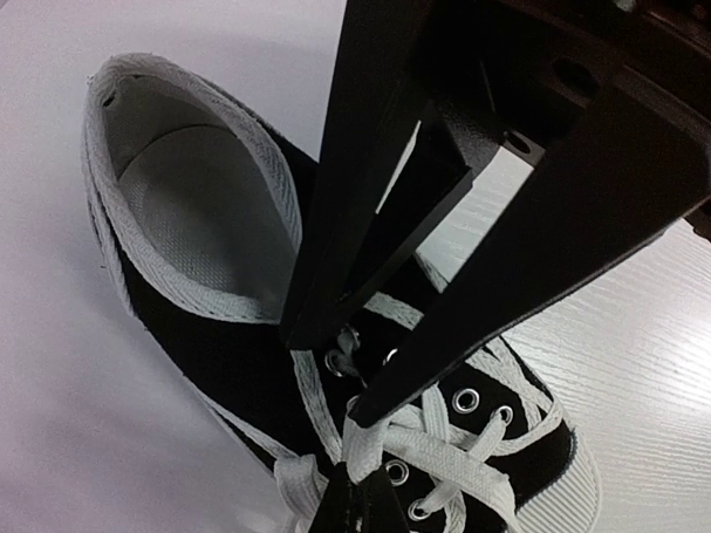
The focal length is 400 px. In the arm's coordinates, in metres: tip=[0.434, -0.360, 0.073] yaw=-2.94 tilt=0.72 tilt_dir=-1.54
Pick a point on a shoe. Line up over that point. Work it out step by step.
Shoe: pixel (197, 205)
Where the gripper would land: (336, 444)
Error right in the image ≈ -0.054 m
Error up in the image ≈ 0.084 m
Image right, in the arm's axes = (cos(yaw), sin(yaw)) = (cos(-2.94), sin(-2.94)) = (-0.980, -0.200)
Image up, in the arm's axes = (-sin(yaw), cos(yaw)) = (0.200, -0.980)
Move = error right * image right + error up * image up = -0.054 * (-0.980, -0.200) + 0.084 * (0.200, -0.980) = (0.070, -0.072) m
New position = tip + move = (0.434, -0.360) + (0.070, -0.072) = (0.504, -0.432) m
Distance to move = sqrt(0.070^2 + (-0.072)^2) = 0.100 m
Lined up before the move (within 0.02 m)? 0.100 >= 0.02, so no
